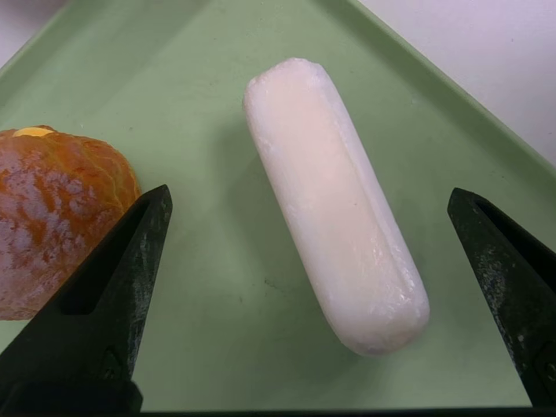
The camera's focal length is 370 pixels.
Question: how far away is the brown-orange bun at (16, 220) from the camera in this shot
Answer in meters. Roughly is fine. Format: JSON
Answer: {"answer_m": 0.11}

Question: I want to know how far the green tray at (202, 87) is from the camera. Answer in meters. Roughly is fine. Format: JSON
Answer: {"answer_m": 0.17}

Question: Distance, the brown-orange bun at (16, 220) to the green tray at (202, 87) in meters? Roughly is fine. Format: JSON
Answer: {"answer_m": 0.09}

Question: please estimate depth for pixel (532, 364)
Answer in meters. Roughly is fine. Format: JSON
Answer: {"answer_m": 0.08}

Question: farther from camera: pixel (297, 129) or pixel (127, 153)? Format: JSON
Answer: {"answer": "pixel (127, 153)"}

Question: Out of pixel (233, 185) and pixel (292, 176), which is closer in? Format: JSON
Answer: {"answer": "pixel (292, 176)"}

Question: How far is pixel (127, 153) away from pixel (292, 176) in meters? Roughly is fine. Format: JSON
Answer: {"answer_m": 0.10}

